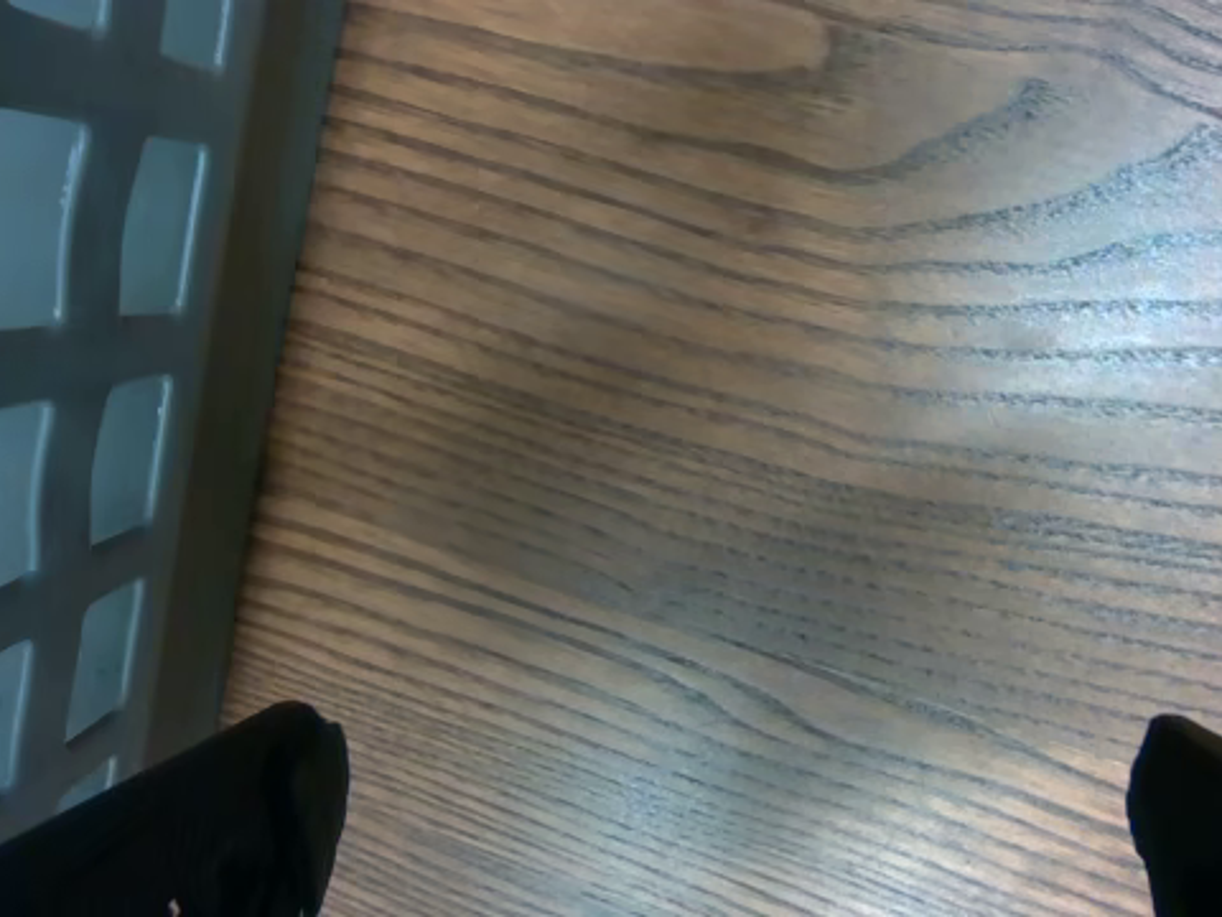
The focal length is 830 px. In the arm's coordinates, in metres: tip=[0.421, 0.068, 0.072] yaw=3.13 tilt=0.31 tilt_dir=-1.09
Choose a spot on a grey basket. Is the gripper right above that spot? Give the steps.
Grey basket: at (115, 115)
Going straight down, the gripper lands at: (782, 558)
Error right in the picture ~ -0.083 m
Error up in the picture ~ 0.075 m
Picture right, in the arm's axes = (cos(yaw), sin(yaw)) = (cos(3.13), sin(3.13)) = (-1.000, 0.012)
Picture up, in the arm's axes = (-sin(yaw), cos(yaw)) = (-0.012, -1.000)
Move = error right * picture right + error up * picture up = -0.083 * (-1.000, 0.012) + 0.075 * (-0.012, -1.000) = (0.082, -0.076) m
Goal = tip + move = (0.421, 0.068) + (0.082, -0.076) = (0.503, -0.008) m
Length of the move = sqrt(0.082**2 + (-0.076)**2) = 0.112 m
Lined up (within 0.02 m)? 0.112 >= 0.02, so no
